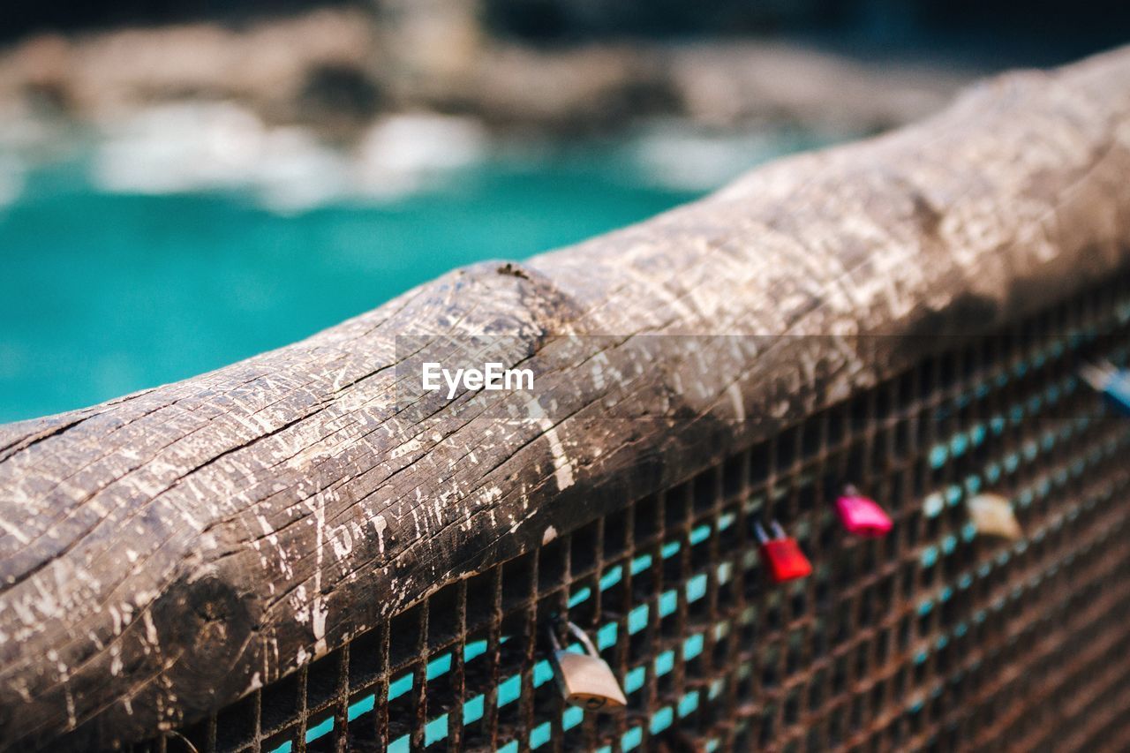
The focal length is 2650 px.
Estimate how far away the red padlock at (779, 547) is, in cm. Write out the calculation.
Endpoints: (770, 521), (795, 580)
Real size ~ 4.4 cm
Size in the image = sqrt((795 - 770)**2 + (580 - 521)**2) = 64 px
Depth = focal length * real size / size in the image = 2650 * 4.4 / 64 = 182.2 cm
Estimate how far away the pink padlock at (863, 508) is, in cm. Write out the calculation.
Endpoints: (836, 498), (886, 534)
Real size ~ 4.3 cm
Size in the image = sqrt((886 - 836)**2 + (534 - 498)**2) = 62 px
Depth = focal length * real size / size in the image = 2650 * 4.3 / 62 = 183.8 cm
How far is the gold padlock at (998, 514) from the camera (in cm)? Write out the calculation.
Endpoints: (968, 516), (1016, 516)
Real size ~ 3.6 cm
Size in the image = 1016 - 968 = 48 px
Depth = focal length * real size / size in the image = 2650 * 3.6 / 48 = 198.8 cm
